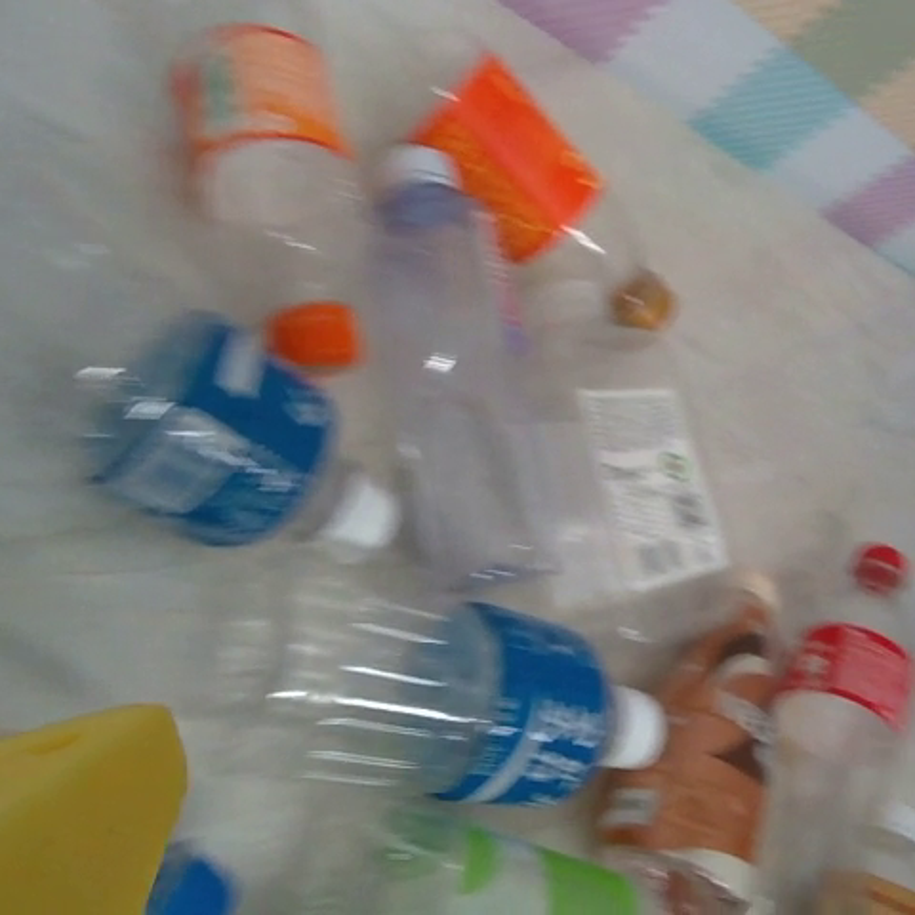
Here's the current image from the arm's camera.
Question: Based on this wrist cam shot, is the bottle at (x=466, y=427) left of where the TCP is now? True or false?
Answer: true

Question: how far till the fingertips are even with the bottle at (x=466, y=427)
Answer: 18.9 centimetres

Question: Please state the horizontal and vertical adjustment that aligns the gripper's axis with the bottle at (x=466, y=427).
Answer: 3.1 centimetres left and 4.0 centimetres down

